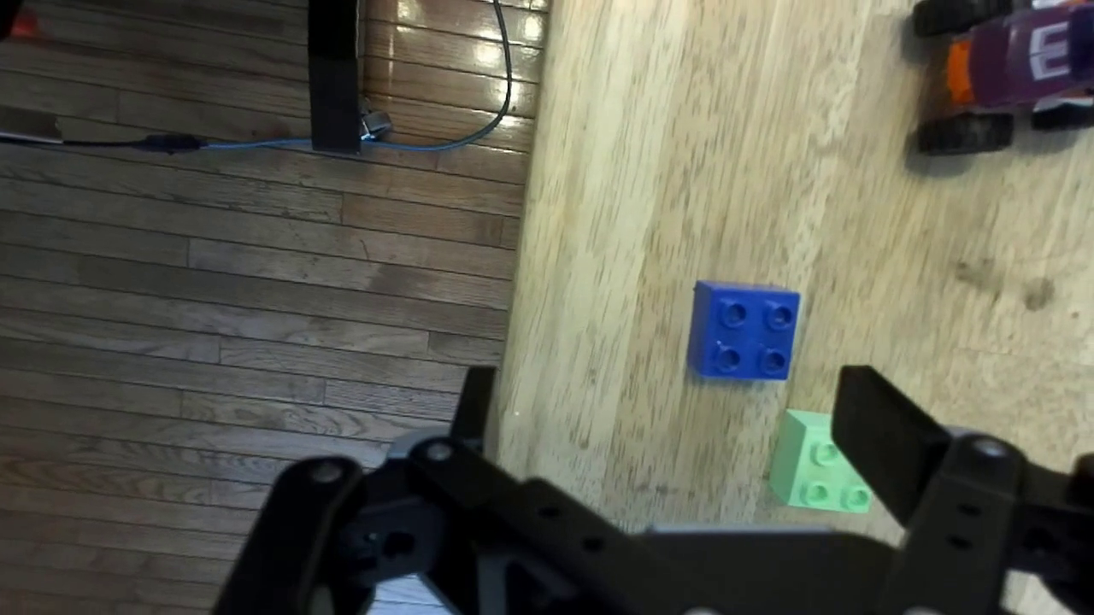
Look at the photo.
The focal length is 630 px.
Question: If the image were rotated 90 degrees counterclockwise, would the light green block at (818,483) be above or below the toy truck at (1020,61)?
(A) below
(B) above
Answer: (A) below

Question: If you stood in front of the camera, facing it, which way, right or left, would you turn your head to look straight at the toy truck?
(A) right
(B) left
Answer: (B) left

